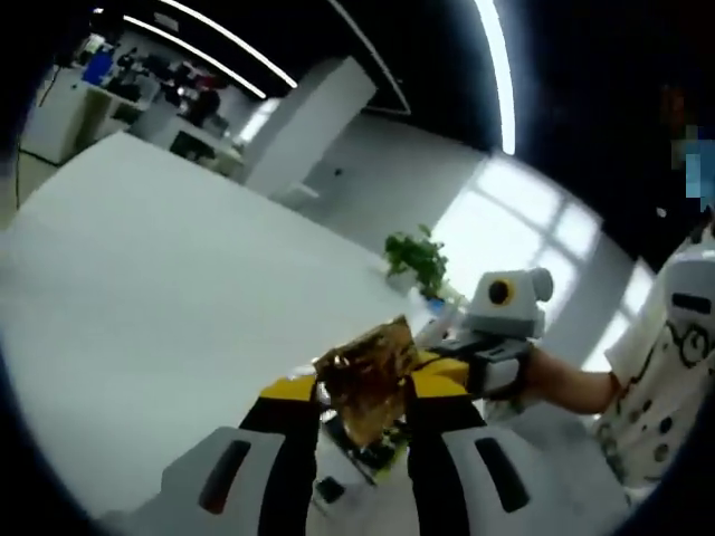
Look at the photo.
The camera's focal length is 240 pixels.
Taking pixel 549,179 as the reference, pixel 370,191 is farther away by 1.05 m.
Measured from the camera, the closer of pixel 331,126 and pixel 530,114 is pixel 530,114.
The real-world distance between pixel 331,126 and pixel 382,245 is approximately 1.70 m.
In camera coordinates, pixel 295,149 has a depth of 2.58 m.
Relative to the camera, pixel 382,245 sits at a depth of 2.90 m.
